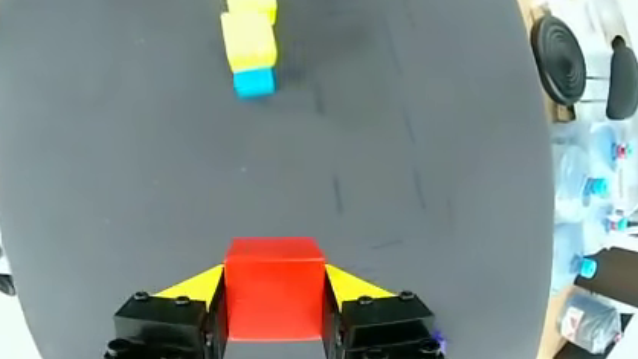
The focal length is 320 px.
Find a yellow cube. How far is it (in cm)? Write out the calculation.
Location: (248, 32)
Endpoints: (224, 43), (272, 35)
Apparent span = √((272 - 224)² + (43 - 35)²) = 49 px
True span ≈ 3.1 cm
Distance from the camera = focal length × true span / apparent span = 320 × 3.1 / 49 = 20.2 cm
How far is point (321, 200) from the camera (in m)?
0.286
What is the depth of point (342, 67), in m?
0.289
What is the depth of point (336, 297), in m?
0.082
